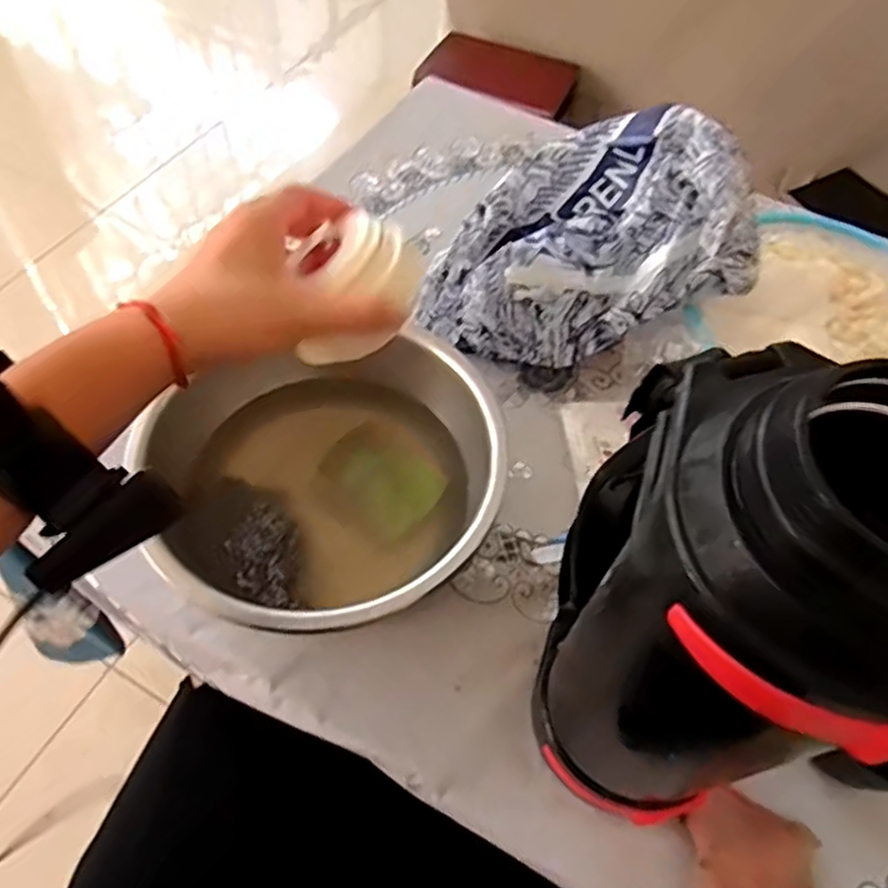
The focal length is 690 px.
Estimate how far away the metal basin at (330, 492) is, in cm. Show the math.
Opposite edges: (124, 462), (506, 462)
Physical size ≈ 32.6 cm
Size in the image = 506 − 124 = 382 px
Depth = focal length × physical size / size in the image = 690 × 32.6 / 382 = 58.9 cm
